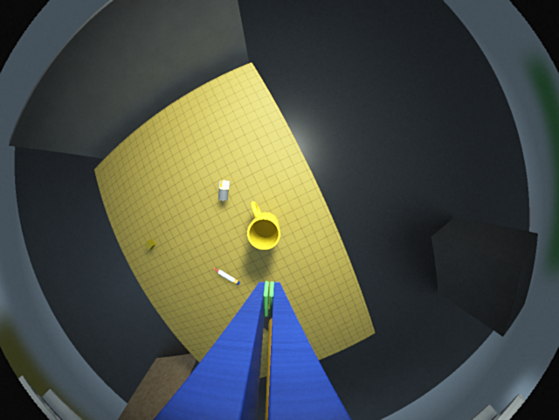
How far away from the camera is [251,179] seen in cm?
50.0

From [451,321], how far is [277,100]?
10.207 ft

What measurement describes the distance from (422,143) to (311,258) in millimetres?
1499

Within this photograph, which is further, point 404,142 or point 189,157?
point 404,142

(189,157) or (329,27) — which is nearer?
(189,157)

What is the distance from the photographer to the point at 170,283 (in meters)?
0.521

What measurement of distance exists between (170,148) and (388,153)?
1393 mm

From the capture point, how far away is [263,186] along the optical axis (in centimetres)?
50.3

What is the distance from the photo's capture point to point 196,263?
1.697 feet

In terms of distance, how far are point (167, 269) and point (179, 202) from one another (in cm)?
21.7

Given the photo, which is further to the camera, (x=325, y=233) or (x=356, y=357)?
(x=356, y=357)

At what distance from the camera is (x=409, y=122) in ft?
4.044

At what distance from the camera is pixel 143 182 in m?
0.489

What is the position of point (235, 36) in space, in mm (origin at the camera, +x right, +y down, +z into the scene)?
(-125, -492, 383)

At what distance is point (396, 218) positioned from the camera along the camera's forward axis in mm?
1303

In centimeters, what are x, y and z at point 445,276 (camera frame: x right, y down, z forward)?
(151.2, 60.2, 123.6)

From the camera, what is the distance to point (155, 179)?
49.0 centimetres
